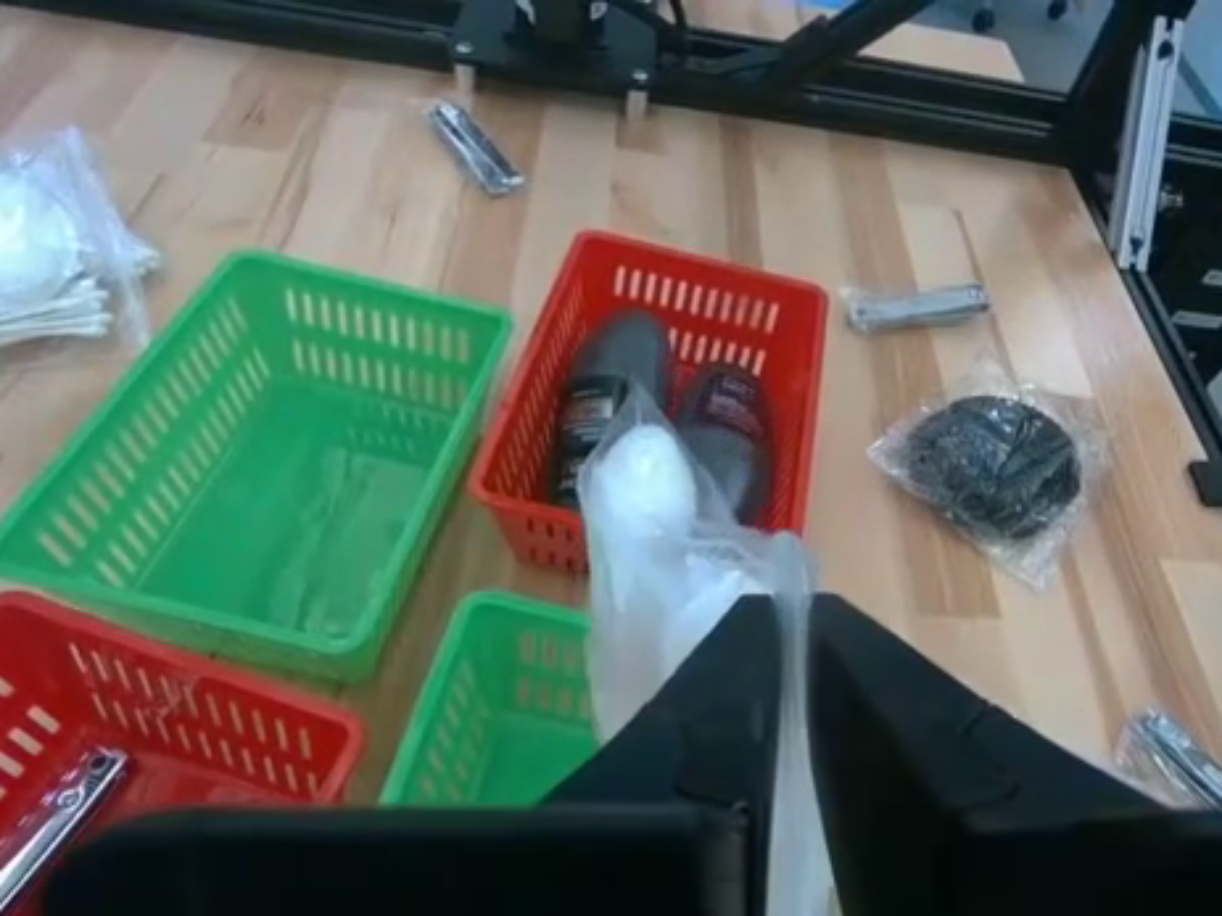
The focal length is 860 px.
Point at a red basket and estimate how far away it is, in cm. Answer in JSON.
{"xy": [737, 312], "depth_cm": 38.9}
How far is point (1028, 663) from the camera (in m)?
0.347
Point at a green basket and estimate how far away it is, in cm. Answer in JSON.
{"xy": [228, 513], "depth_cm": 32.3}
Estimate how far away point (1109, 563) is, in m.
0.387
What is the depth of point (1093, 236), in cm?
55.5
